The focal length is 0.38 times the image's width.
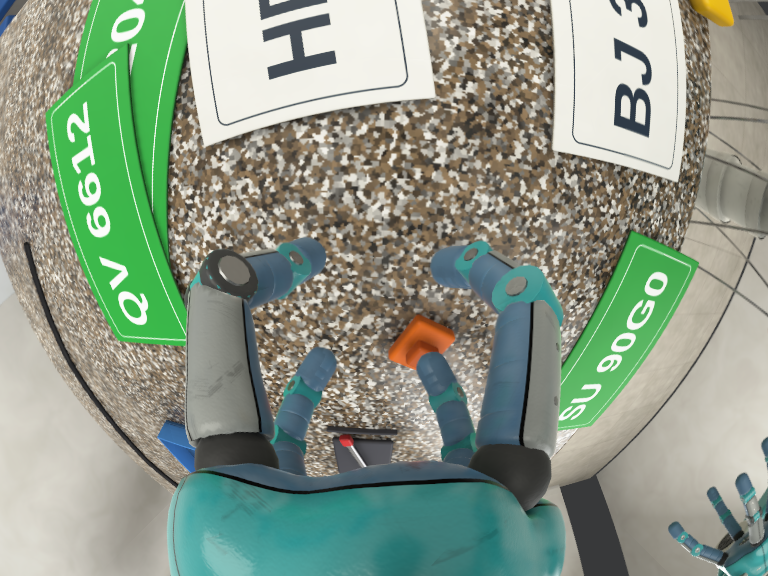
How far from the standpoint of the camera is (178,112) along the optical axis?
0.500ft

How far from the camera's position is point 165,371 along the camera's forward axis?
0.971ft

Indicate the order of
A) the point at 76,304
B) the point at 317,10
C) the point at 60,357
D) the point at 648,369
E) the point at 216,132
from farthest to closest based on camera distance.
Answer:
the point at 648,369, the point at 60,357, the point at 76,304, the point at 216,132, the point at 317,10

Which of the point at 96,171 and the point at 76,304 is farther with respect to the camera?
the point at 76,304

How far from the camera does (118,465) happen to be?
1274 mm

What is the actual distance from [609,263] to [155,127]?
0.401 metres

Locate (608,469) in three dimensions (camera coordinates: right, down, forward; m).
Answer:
(2.737, 2.213, 2.326)

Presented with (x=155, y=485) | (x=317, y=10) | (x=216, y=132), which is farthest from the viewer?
(x=155, y=485)

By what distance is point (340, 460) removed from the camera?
36.7 centimetres

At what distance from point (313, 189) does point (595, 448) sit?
126.96 inches

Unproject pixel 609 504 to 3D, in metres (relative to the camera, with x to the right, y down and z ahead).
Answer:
(2.724, 2.615, 2.074)

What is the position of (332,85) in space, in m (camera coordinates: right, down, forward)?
(-0.032, -0.124, 0.148)

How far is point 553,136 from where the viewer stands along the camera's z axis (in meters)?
0.161

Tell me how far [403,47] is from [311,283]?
0.183 m

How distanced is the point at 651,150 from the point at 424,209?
8.30 inches

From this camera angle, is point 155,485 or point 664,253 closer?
point 664,253

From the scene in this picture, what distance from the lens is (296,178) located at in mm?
185

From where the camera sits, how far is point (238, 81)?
140mm

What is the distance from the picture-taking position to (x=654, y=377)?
4.924 ft

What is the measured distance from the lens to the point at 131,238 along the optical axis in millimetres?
195

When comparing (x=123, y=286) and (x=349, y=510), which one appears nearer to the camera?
(x=349, y=510)

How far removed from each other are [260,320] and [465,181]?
0.673ft

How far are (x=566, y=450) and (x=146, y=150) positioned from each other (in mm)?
2957
